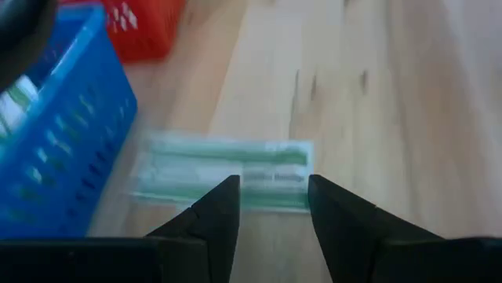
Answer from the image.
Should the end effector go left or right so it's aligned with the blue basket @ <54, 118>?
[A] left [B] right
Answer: [A] left
